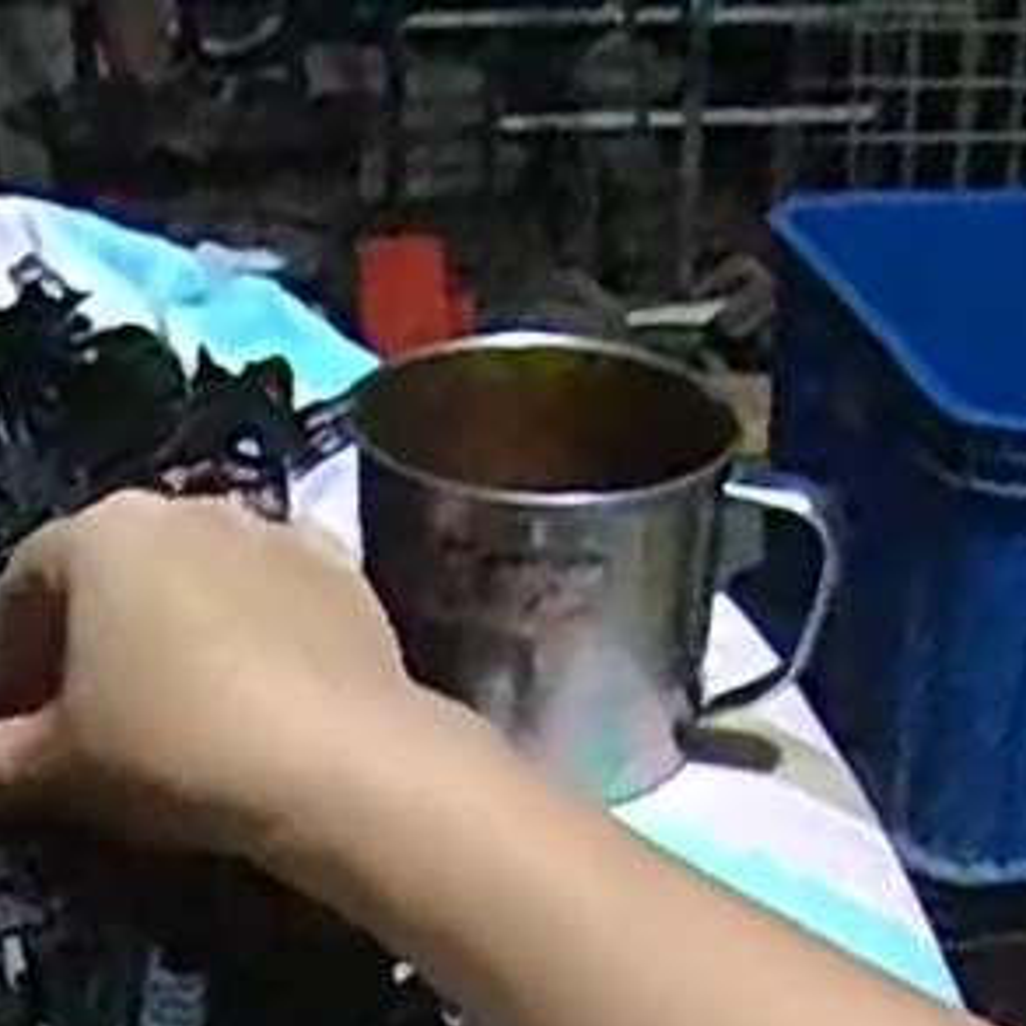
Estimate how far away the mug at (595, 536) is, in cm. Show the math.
Opposite edges: (361, 565), (840, 565)
Real span ~ 11.6 cm
Span in pixels = 840 - 361 = 479 px
Focal length ~ 2100 px
Distance = focal length * real span / span in pixels = 2100 * 11.6 / 479 = 50.9 cm
